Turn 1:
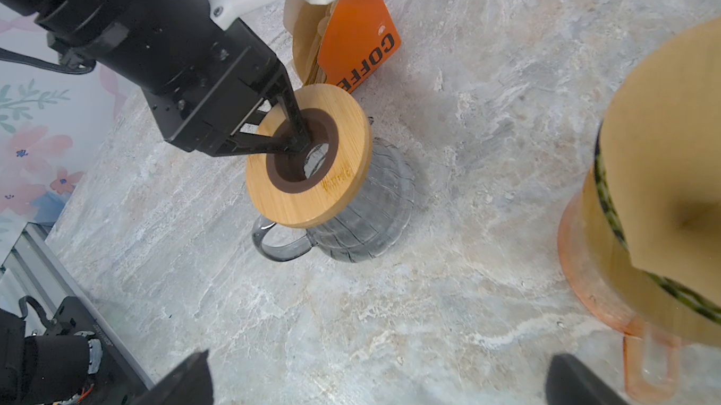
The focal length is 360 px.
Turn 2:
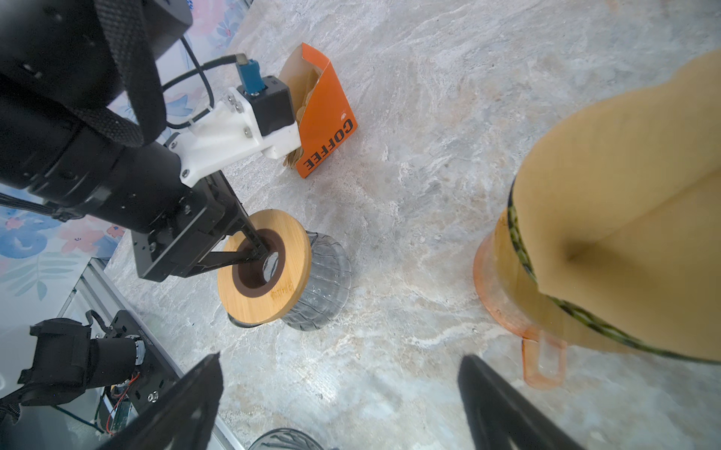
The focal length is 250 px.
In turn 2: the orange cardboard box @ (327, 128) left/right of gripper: Left
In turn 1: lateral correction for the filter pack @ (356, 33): Left
